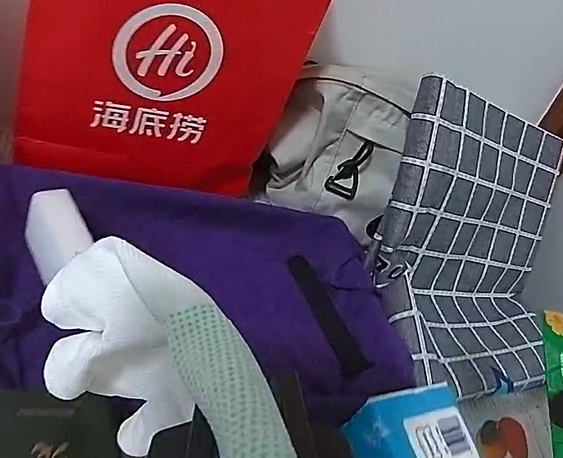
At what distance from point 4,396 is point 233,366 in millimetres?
199

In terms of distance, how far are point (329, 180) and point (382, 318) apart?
5.83 inches

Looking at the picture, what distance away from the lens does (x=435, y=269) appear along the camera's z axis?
0.517m

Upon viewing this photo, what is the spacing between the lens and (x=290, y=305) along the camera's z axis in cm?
44.9

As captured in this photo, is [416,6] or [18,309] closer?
[18,309]

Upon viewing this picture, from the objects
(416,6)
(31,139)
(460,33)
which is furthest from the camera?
(460,33)

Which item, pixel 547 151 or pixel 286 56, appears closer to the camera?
pixel 286 56

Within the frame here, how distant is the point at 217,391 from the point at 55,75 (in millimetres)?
348

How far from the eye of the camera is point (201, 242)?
45.5 centimetres

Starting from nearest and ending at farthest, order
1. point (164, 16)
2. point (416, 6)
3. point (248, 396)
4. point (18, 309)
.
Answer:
point (248, 396), point (18, 309), point (164, 16), point (416, 6)

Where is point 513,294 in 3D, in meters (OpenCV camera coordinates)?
(0.305, 0.081, 0.608)

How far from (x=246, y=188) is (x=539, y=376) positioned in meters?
0.381

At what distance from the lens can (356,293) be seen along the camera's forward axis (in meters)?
0.463

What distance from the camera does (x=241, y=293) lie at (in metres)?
0.433

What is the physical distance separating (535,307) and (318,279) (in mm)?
469

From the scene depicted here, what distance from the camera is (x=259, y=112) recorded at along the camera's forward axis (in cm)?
43.1

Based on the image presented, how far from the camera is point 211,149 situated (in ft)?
1.459

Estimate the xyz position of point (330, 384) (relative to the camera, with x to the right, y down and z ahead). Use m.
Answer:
(0.041, 0.126, 0.397)

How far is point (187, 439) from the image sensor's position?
3.45 inches

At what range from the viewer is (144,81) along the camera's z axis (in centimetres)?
37.9

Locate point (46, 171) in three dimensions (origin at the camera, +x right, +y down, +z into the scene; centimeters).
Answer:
(-19.7, -5.1, 39.1)

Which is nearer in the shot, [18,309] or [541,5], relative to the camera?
[18,309]

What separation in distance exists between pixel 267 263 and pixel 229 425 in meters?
0.396
